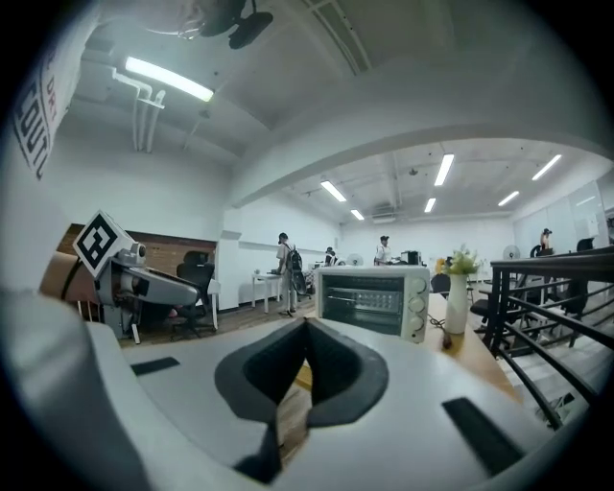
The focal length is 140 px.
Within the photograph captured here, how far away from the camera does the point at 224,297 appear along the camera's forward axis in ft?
8.290

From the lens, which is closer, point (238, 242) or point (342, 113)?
point (342, 113)

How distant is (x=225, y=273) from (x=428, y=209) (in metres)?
6.204

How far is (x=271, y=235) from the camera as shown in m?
3.602

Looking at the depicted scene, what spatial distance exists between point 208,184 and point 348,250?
218.09 inches

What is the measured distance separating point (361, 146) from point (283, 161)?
1.060 metres

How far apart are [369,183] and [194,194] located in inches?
174.97

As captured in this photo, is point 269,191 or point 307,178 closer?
point 269,191

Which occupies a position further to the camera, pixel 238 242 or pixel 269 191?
pixel 238 242

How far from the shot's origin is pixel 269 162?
6.550 ft

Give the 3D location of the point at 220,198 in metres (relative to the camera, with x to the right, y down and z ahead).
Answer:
(-1.818, -0.965, 2.612)

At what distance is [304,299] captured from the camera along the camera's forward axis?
12.448 ft

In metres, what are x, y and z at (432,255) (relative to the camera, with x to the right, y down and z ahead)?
(4.483, 0.346, 4.334)

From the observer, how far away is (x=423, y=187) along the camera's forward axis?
147.46 inches

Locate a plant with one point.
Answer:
[457, 297]

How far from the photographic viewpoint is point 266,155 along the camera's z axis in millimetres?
2058

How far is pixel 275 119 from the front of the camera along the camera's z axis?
1.990 m

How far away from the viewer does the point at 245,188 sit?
2.322 metres
